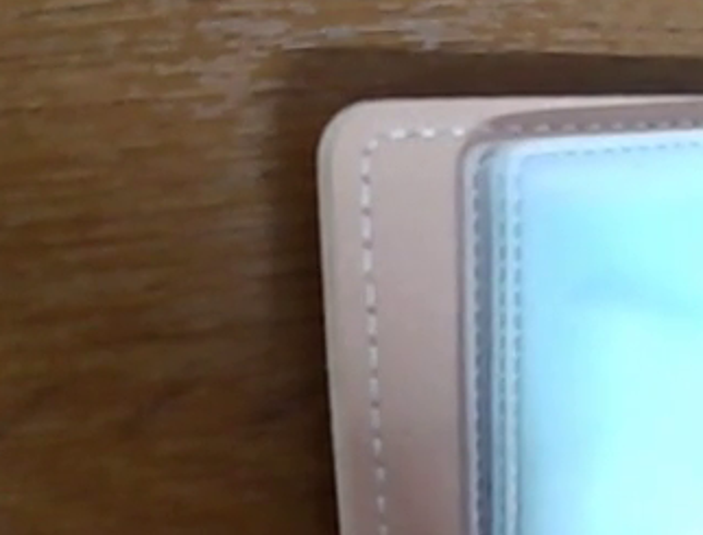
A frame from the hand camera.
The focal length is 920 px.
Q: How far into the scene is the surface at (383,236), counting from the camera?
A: 8.0 cm
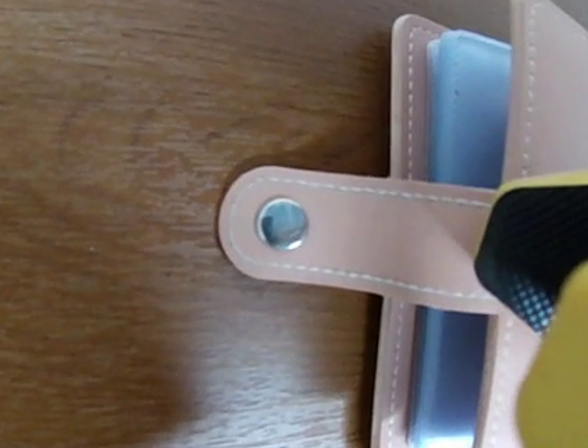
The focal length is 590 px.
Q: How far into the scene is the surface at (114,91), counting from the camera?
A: 9.8 cm
